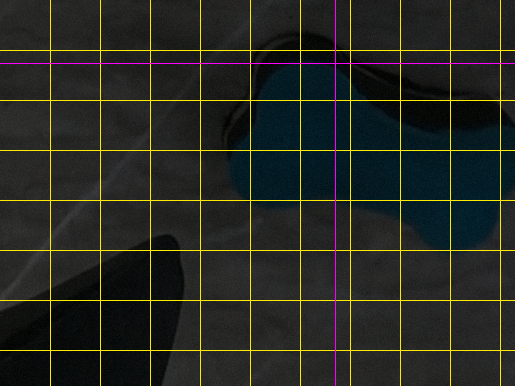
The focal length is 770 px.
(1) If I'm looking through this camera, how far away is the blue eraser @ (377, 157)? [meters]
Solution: 0.18 m
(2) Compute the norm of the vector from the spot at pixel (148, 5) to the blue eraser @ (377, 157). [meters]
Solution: 0.06 m
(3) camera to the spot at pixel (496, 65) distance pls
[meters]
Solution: 0.19 m
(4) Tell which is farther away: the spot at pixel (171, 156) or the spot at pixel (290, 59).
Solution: The spot at pixel (171, 156)
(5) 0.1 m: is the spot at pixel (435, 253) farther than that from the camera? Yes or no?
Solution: Yes
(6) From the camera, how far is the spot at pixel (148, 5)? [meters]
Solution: 0.17 m
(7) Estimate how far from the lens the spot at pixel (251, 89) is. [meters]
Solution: 0.18 m
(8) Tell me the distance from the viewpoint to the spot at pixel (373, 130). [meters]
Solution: 0.17 m
